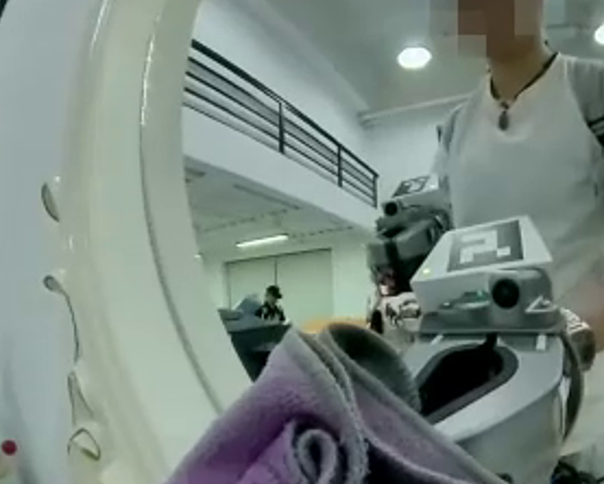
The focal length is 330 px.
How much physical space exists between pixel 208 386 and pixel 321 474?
9.0 centimetres

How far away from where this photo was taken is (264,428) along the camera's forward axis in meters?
0.10

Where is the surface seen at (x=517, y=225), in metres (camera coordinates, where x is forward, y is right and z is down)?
(0.205, 0.146, -0.018)

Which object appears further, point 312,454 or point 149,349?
point 149,349

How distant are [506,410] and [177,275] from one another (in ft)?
0.59

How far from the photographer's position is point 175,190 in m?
0.21

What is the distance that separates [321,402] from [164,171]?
0.17 meters

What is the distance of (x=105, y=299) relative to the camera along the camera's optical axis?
16.5cm

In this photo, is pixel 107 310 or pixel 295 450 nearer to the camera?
pixel 295 450

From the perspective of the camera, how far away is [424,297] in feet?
0.69

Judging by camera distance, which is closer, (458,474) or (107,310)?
(458,474)

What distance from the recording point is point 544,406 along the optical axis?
108 mm

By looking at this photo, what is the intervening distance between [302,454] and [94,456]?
195 millimetres

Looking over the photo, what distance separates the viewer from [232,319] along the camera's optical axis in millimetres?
877

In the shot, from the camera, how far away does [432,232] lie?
39.4 cm

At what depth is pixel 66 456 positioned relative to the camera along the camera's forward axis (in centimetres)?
20.1

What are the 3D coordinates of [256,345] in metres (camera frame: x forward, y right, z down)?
(0.827, -0.123, 0.264)

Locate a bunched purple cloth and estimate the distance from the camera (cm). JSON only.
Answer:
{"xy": [288, 445], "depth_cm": 9.1}
